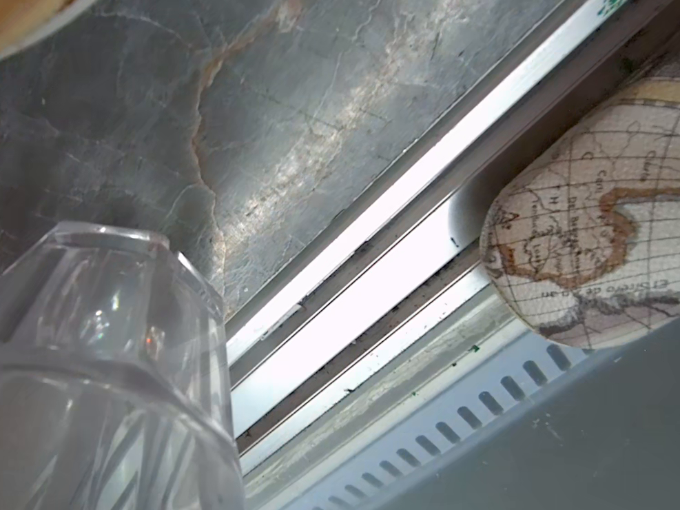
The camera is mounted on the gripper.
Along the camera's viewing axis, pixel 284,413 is 203 mm out.
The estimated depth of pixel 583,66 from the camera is 170 mm.
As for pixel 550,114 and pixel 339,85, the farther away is pixel 550,114.
